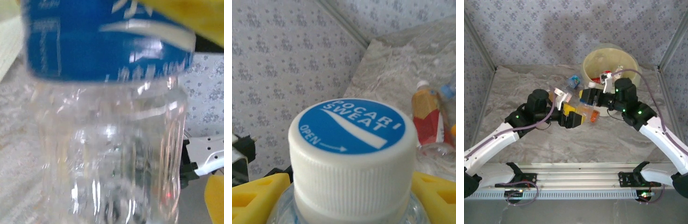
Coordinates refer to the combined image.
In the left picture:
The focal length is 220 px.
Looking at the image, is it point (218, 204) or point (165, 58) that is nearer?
point (165, 58)

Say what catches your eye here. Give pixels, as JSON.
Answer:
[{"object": "blue-labelled bottle", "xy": [107, 155]}]

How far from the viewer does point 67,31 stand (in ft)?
0.20

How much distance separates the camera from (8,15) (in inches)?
7.65

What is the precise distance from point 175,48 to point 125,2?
22 millimetres

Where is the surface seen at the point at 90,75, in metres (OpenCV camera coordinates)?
(-0.006, -0.011, 0.063)

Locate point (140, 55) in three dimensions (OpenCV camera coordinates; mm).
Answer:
(8, -16, 63)

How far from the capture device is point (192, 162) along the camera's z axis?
0.40 meters

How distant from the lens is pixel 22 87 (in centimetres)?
43.7

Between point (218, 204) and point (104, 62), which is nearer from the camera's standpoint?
point (104, 62)

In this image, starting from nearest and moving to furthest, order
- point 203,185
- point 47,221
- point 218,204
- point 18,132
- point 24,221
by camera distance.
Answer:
1. point 218,204
2. point 24,221
3. point 47,221
4. point 18,132
5. point 203,185

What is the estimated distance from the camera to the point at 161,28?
63 millimetres

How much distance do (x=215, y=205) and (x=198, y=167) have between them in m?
0.33

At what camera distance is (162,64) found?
0.220 feet

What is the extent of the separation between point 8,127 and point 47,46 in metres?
0.36

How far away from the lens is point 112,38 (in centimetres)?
6.0

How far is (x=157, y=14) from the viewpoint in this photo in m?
0.06
